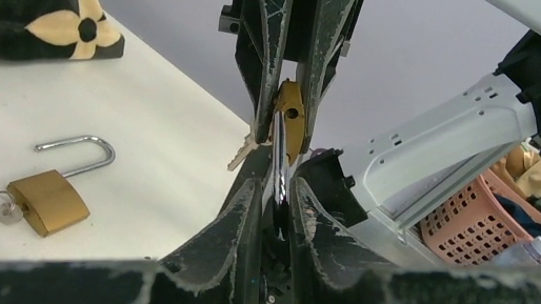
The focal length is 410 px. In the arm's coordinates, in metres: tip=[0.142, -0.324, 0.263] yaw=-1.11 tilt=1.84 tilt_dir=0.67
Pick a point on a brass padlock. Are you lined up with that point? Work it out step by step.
Brass padlock: at (51, 204)
Going straight down, the gripper lands at: (274, 185)
Error right in the picture ≈ -0.075 m
Error up in the picture ≈ 0.155 m, after correcting for the viewing angle (in raw pixels, the point is below the landing spot)
Picture right, in the arm's axes = (cos(yaw), sin(yaw)) = (cos(-1.11), sin(-1.11)) = (0.445, -0.896)
Picture up, in the arm's axes = (-sin(yaw), cos(yaw)) = (0.896, 0.445)
Move = error right × picture right + error up × picture up = -0.075 × (0.445, -0.896) + 0.155 × (0.896, 0.445) = (0.106, 0.136) m
Goal = tip + move = (0.142, -0.324) + (0.106, 0.136) = (0.248, -0.188) m
Length of the move = √(0.106² + 0.136²) = 0.172 m
Lined up (within 0.02 m)? 0.172 ≥ 0.02, so no
